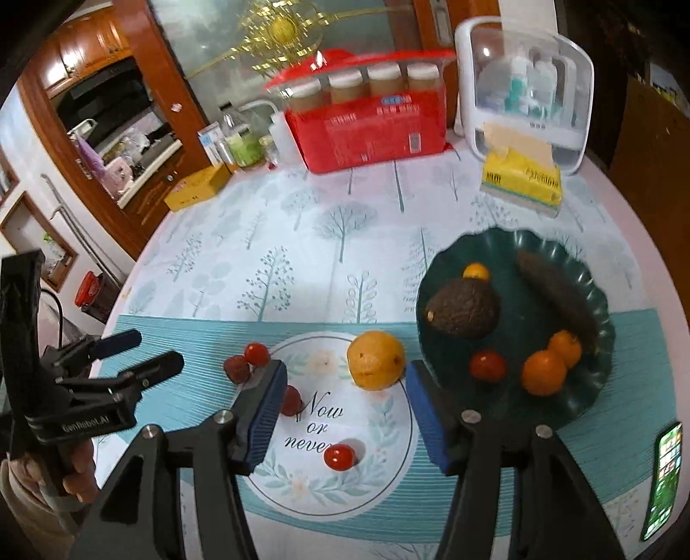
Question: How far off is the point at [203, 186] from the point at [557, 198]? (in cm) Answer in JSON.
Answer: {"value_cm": 71.3}

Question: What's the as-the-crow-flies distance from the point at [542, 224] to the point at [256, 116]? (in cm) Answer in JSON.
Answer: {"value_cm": 61.0}

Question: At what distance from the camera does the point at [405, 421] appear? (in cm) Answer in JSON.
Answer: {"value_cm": 21.9}

